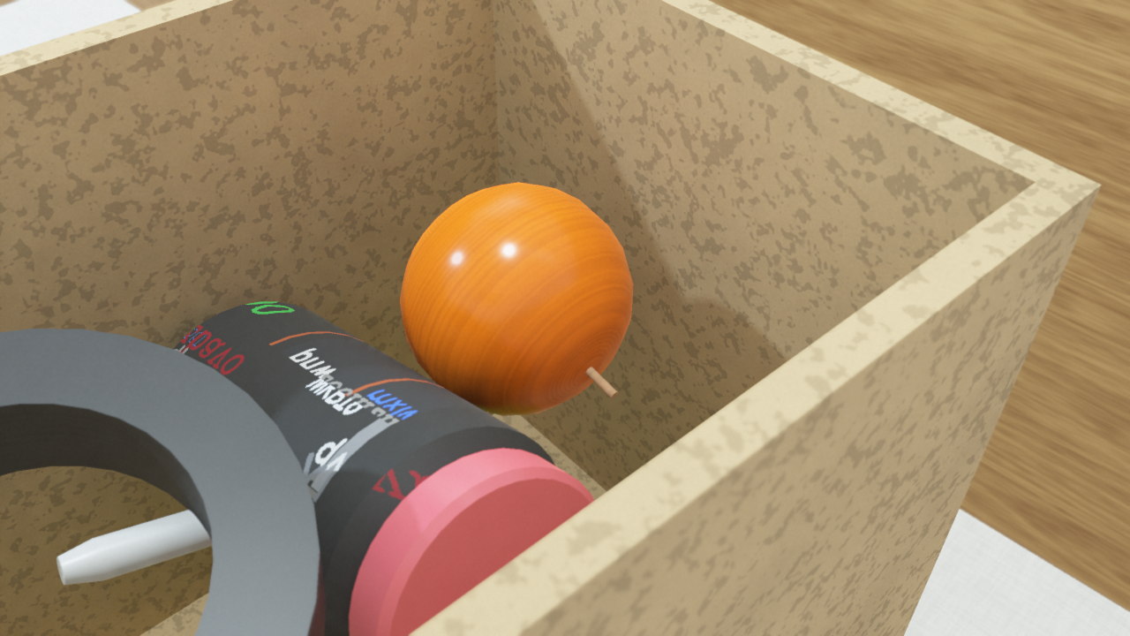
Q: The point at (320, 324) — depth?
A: Depth: 307mm.
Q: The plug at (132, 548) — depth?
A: Depth: 211mm.
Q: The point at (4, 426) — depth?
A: Depth: 210mm.
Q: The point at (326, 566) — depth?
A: Depth: 226mm.
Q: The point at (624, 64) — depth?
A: Depth: 298mm.
